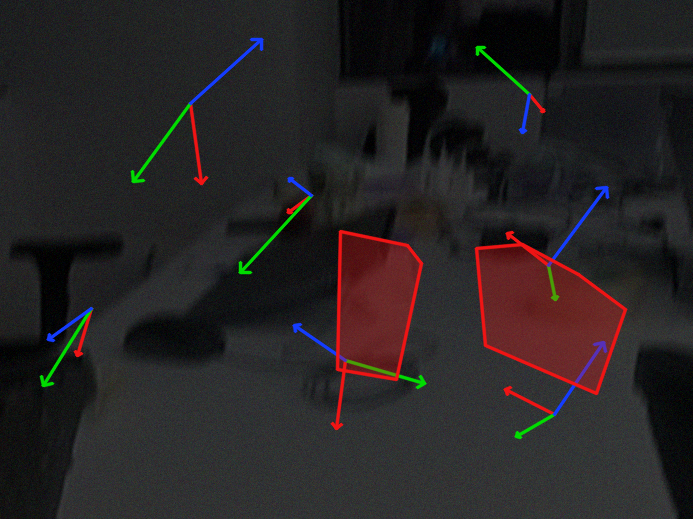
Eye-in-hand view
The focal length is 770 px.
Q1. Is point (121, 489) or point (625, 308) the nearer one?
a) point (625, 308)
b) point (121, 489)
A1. b

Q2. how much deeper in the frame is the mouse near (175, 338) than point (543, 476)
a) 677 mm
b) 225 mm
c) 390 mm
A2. b

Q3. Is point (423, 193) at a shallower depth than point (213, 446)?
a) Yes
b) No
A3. b

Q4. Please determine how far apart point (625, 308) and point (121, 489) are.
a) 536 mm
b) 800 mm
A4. a

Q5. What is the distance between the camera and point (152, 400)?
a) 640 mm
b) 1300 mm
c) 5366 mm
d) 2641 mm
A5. a

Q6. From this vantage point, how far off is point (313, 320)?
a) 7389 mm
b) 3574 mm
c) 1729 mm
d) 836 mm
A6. d

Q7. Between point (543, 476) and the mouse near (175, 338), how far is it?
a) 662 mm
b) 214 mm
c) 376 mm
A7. c

